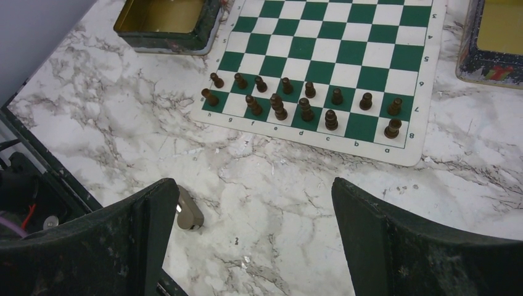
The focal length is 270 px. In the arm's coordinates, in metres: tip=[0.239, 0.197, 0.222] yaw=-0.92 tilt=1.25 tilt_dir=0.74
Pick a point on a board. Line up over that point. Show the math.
Board: at (354, 45)
Where the gripper would land: (301, 222)
Offset right in the image ≈ 0.094 m
Offset up in the image ≈ 0.246 m
Image right, in the arm's axes = (cos(yaw), sin(yaw)) = (cos(-0.92), sin(-0.92)) = (0.606, -0.796)
Image up, in the arm's axes = (-sin(yaw), cos(yaw)) = (0.796, 0.606)
Move = offset right × image right + offset up × image up = 0.094 × (0.606, -0.796) + 0.246 × (0.796, 0.606) = (0.253, 0.074) m
New position = tip + move = (0.239, 0.197) + (0.253, 0.074) = (0.492, 0.271) m
Distance to move = √(0.253² + 0.074²) = 0.264 m
Lined up already (within 0.02 m)? 0.264 ≥ 0.02, so no
